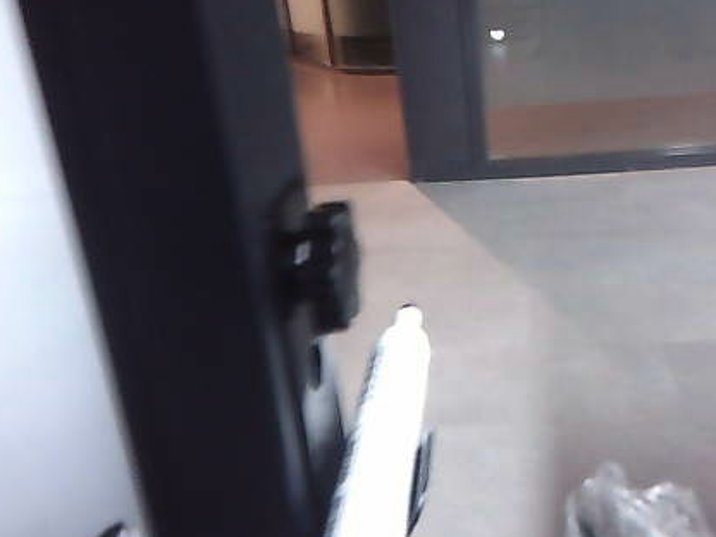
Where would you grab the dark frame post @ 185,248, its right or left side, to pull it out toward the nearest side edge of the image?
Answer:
left
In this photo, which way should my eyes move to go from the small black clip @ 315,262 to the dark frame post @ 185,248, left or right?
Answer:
left
